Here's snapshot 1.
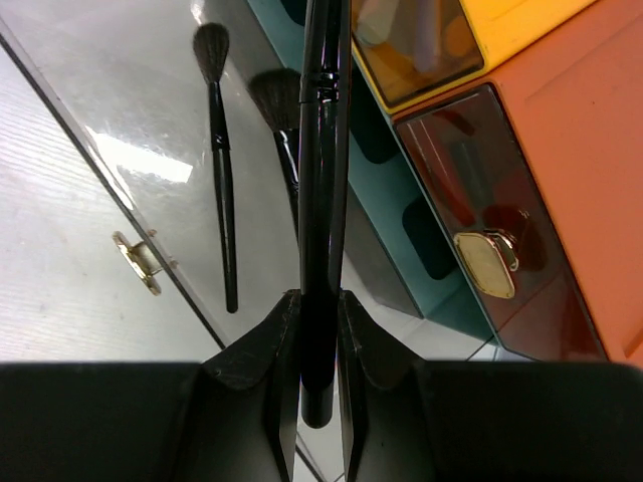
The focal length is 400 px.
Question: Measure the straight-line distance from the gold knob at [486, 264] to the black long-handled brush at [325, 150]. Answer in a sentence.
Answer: In the real scene, the gold knob at [486, 264] and the black long-handled brush at [325, 150] are separated by 4.8 in, point to point.

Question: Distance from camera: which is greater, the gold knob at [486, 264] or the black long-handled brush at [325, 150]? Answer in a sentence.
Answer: Between the gold knob at [486, 264] and the black long-handled brush at [325, 150], the one lying at greater depth is the gold knob.

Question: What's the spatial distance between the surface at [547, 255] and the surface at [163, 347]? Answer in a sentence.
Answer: As the crow flies, the surface at [547, 255] to the surface at [163, 347] is 11.2 in.

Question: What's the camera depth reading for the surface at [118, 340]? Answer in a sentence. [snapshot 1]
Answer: The estimated depth of the surface at [118, 340] from the camera is 12.2 in.

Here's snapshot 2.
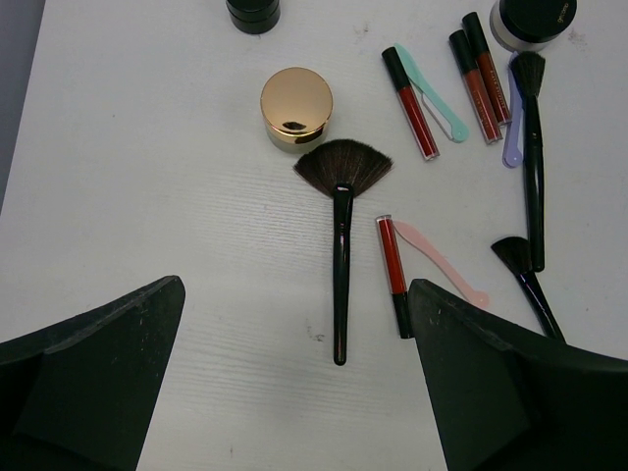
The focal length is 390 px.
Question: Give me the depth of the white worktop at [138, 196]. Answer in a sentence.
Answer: The camera sees the white worktop at [138, 196] at a depth of 12.8 in.

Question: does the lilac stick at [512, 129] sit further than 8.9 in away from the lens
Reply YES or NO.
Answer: YES

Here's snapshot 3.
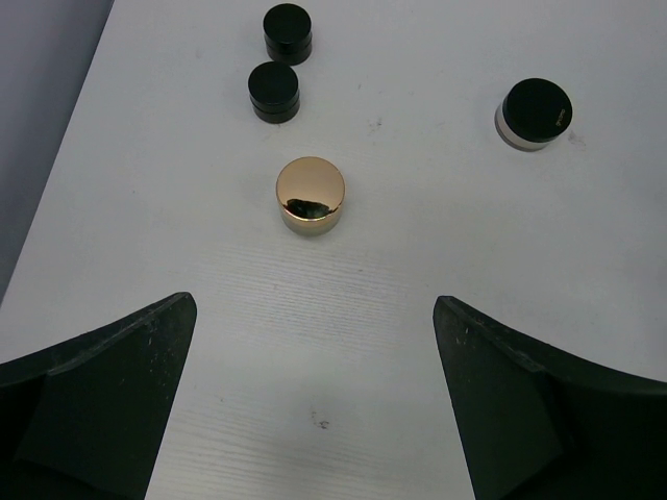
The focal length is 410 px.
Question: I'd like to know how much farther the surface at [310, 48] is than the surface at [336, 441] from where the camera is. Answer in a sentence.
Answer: Along the viewing axis, the surface at [310, 48] lies beyond the surface at [336, 441] by 2.8 in.

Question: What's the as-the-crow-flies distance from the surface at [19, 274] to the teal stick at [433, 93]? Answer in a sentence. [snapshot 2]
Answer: The actual distance between the surface at [19, 274] and the teal stick at [433, 93] is close to 15.3 in.

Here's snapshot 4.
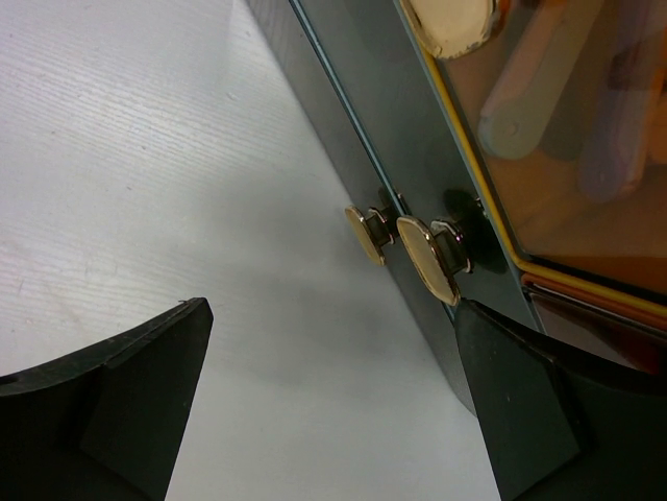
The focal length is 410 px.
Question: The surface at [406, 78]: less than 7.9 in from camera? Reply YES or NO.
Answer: YES

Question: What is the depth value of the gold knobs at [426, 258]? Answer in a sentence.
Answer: Along the camera's viewing axis, the gold knobs at [426, 258] are 6.3 in out.

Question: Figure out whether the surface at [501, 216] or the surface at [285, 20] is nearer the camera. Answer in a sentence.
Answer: When the surface at [285, 20] and the surface at [501, 216] are compared by distance to the camera, the closer is the surface at [501, 216].

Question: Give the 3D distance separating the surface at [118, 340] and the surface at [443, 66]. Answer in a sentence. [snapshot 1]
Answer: Measured point to point, the surface at [118, 340] and the surface at [443, 66] are 11.7 in apart.

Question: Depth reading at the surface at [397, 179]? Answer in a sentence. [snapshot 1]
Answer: Measured from the camera, the surface at [397, 179] is 11.9 in away.

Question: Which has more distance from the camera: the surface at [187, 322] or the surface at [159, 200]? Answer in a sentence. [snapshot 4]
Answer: Of the surface at [159, 200] and the surface at [187, 322], the more remote from the camera is the surface at [159, 200].

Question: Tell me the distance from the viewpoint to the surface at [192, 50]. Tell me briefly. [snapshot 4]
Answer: The surface at [192, 50] is at a depth of 9.4 in.

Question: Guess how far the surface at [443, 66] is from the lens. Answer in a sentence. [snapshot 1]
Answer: Judging by eye, the surface at [443, 66] is 6.5 in from the camera.

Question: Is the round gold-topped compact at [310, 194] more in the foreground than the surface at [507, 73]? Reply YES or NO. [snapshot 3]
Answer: YES

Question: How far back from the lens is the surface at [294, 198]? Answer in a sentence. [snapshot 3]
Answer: Looking through the camera, the surface at [294, 198] is about 12.5 in away.

